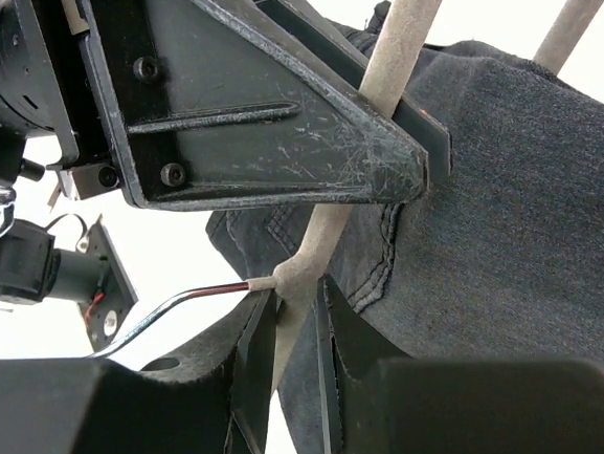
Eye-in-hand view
- Taking depth into account, what's the distance between point (300, 267) and point (590, 251), in inches? Roughly is fine.
- My estimate is 4 inches.
- Length of the straight line joining point (255, 244) and point (39, 218), in inches? Roughly is fine.
- Just about 26 inches.
- Camera-to-point (39, 218) range, in inches? Roughly is fine.
- The camera is 30 inches from point (39, 218).
- What is the distance between point (420, 9) and point (446, 242), measured point to point, in inches? Roughly is fine.
- approx 4 inches
- Is it point (519, 314) or point (300, 267) that's farther from the camera?
- It would be point (519, 314).
- i need the depth for point (446, 242)
Give it in inches. Roughly is fine.
- 7 inches.
- From the camera, how far is point (255, 244), in inches? Roughly is fine.
- Looks like 11 inches.
